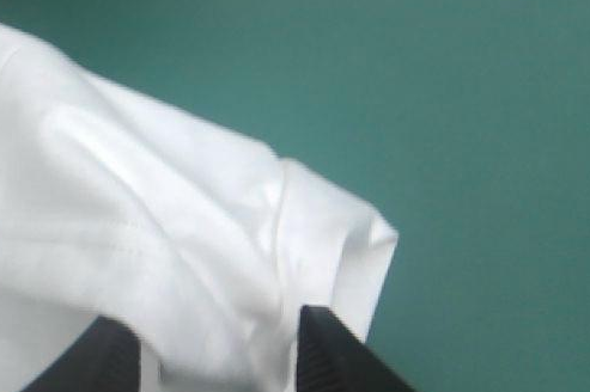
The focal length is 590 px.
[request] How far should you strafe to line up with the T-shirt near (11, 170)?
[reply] Best guess: 6.1 centimetres to the left.
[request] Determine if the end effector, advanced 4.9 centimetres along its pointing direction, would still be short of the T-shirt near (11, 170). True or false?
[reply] true
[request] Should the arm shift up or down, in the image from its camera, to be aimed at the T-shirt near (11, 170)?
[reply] The gripper should go up.
